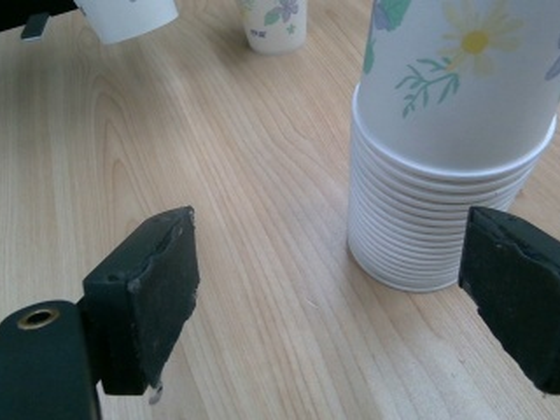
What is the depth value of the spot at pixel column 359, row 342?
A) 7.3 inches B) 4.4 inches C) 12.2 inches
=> A
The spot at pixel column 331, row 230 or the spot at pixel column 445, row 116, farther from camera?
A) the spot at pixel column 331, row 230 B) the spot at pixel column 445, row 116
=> A
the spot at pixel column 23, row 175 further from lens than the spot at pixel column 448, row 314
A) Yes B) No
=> A
